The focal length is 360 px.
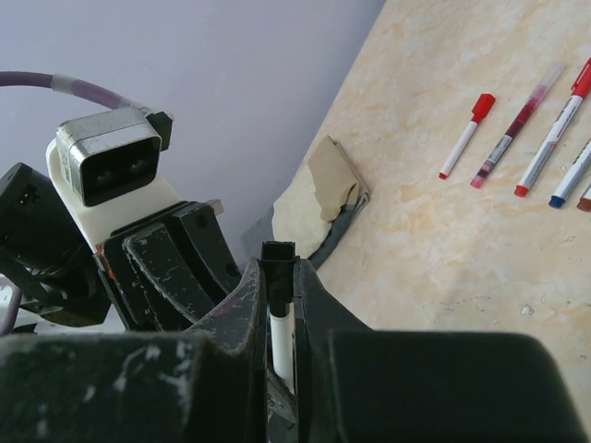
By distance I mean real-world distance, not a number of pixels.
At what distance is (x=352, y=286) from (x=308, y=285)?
14.04 inches

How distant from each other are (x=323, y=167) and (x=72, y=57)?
1.470ft

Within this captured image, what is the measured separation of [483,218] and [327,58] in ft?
1.83

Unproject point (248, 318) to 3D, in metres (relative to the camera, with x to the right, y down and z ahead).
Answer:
(-0.012, 0.024, 0.090)

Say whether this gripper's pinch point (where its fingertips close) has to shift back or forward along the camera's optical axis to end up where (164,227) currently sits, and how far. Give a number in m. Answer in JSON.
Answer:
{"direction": "forward", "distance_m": 0.043}

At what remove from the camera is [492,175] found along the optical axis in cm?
36.4

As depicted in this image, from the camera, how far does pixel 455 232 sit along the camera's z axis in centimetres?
37.1

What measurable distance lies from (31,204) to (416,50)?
565mm

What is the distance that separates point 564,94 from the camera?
33.8cm

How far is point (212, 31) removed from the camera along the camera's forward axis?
66.6cm

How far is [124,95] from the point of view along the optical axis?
25.20 inches

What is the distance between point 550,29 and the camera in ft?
1.25

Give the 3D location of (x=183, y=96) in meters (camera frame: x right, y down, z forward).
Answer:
(-0.208, -0.238, 0.668)

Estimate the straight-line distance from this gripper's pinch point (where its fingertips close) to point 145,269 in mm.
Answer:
78

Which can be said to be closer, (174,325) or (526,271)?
(174,325)

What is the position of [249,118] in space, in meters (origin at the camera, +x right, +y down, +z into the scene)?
(-0.092, -0.213, 0.729)

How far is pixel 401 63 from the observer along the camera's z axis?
1.941 feet

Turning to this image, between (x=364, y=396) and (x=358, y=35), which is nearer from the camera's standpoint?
(x=364, y=396)

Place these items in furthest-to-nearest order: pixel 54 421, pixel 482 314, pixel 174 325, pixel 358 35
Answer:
pixel 358 35 → pixel 482 314 → pixel 174 325 → pixel 54 421

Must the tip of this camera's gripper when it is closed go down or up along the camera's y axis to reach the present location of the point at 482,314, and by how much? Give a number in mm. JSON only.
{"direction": "down", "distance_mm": 58}

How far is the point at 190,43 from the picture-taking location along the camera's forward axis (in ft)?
2.15

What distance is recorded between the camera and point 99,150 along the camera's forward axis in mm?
165

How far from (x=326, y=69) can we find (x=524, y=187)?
56.2 cm

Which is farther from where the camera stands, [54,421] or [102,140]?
[102,140]

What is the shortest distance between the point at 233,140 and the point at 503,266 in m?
0.55

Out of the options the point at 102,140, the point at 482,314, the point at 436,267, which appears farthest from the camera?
the point at 436,267

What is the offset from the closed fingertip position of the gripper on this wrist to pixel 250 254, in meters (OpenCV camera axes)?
(-0.079, 0.035, 0.526)
